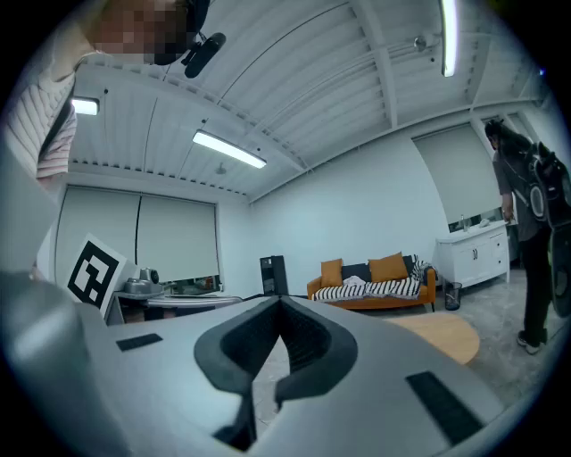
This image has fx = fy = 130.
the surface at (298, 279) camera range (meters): 2.8
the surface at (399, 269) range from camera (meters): 1.5
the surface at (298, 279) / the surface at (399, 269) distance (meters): 1.9
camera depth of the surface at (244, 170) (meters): 2.7
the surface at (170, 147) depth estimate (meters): 1.6
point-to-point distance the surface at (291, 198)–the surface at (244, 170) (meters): 1.2
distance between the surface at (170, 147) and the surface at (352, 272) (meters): 3.6
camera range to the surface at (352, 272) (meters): 2.0
